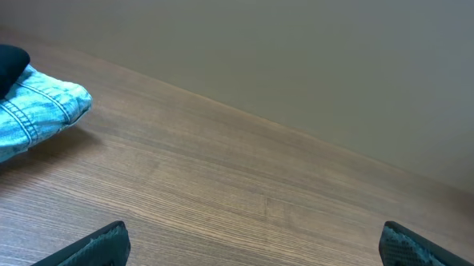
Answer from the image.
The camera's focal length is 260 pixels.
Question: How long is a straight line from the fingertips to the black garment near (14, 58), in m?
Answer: The straight-line distance between the gripper tips and the black garment near (14, 58) is 0.346 m.

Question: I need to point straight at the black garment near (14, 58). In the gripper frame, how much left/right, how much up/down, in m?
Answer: The alignment correction needed for the black garment near (14, 58) in gripper coordinates is 0.264 m to the left and 0.031 m up.

